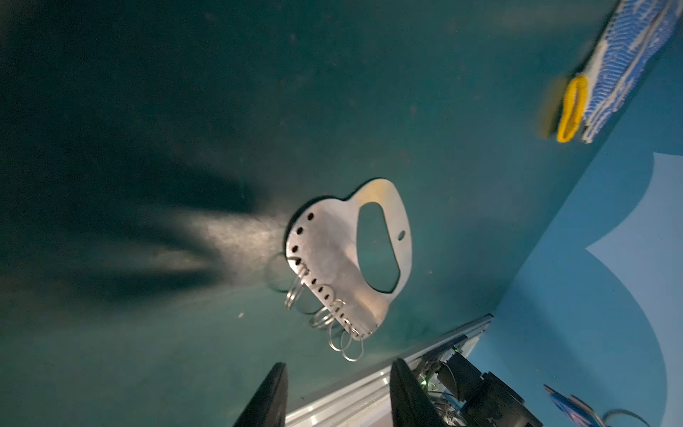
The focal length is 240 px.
Tell me the distance between the point at column 416, row 17 and the point at column 413, row 317. Measure in cm. Roughly is fine. Digits only.
Answer: 26
Please estimate how far the point at column 483, row 402 lies from the point at column 274, row 105. Measure in cm. Roughly is fine. Digits only.
Answer: 48
Hey, which is nearer the camera, the point at column 413, row 317 or the point at column 274, row 105?
Answer: point at column 274, row 105
